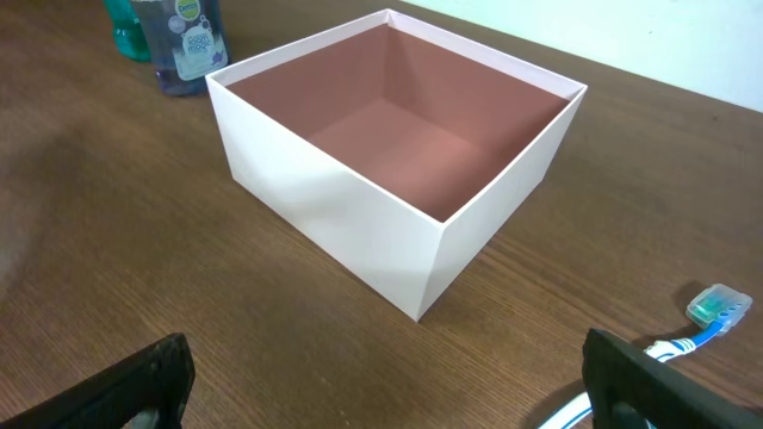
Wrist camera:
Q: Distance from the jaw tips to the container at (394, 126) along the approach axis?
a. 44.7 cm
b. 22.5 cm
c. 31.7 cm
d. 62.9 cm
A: c.
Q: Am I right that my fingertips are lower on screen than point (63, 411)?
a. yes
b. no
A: b.
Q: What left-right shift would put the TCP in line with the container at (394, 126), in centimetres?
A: Right by 1.4 cm
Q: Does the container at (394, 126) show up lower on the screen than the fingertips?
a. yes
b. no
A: b.
